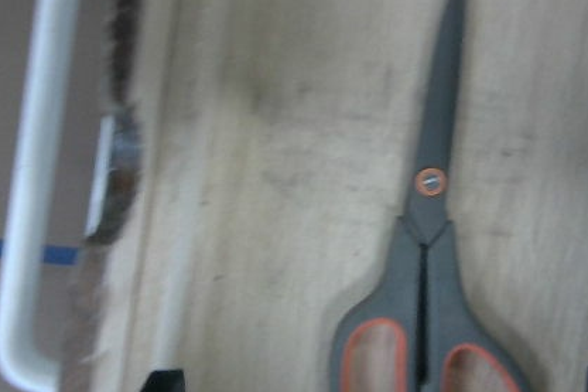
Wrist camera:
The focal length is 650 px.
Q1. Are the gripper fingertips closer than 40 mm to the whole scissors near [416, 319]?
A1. No.

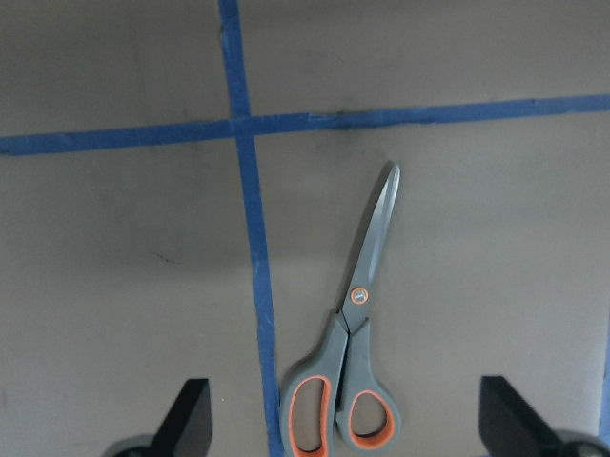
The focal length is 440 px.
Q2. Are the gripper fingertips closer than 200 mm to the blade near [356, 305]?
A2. Yes.

